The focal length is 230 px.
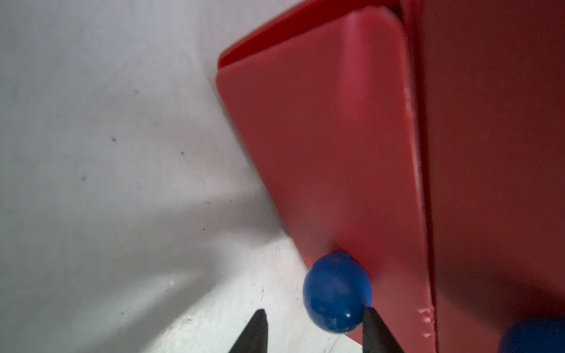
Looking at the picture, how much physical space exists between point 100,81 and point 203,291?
0.260 feet

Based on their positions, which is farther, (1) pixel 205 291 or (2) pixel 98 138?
(1) pixel 205 291

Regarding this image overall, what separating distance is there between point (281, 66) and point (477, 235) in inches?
2.68

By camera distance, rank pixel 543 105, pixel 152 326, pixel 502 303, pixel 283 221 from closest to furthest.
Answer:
pixel 543 105
pixel 502 303
pixel 152 326
pixel 283 221

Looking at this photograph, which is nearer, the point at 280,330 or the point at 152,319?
the point at 152,319

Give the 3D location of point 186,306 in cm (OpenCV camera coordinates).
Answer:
(-3.9, 5.0, 9.7)

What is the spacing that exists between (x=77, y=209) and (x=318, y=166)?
72 mm

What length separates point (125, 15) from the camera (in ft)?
0.245

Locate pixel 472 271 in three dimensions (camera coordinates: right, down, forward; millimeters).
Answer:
(57, 27, 64)

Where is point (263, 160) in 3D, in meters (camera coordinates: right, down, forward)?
(-0.007, -0.006, 0.099)

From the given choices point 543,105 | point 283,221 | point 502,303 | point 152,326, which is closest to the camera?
point 543,105

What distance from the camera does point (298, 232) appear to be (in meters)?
0.118

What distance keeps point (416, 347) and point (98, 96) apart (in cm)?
15.8

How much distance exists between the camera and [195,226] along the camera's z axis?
0.097 metres

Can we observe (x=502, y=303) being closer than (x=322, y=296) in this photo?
Yes

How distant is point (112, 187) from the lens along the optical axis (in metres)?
0.077

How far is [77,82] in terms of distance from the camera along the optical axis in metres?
0.069

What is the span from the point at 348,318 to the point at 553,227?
69mm

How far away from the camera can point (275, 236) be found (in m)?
0.129

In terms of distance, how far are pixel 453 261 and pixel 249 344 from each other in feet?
0.224

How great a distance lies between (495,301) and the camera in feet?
0.211

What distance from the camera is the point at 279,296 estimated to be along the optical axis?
0.446 feet

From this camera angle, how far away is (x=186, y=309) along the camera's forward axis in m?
0.097
